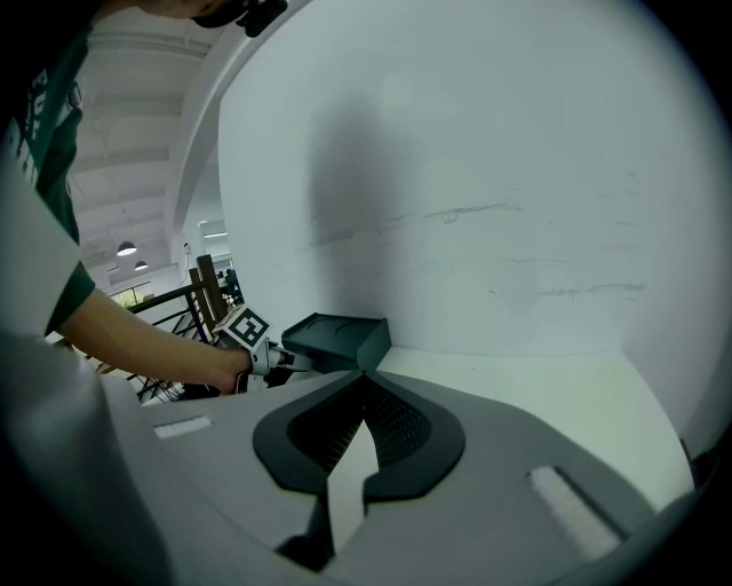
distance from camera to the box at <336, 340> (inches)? 14.7 inches
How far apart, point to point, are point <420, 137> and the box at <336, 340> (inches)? 17.4 inches
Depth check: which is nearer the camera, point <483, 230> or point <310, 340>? point <483, 230>
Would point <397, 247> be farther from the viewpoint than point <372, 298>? no
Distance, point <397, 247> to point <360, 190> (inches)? 5.8 inches
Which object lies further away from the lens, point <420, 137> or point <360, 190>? point <360, 190>
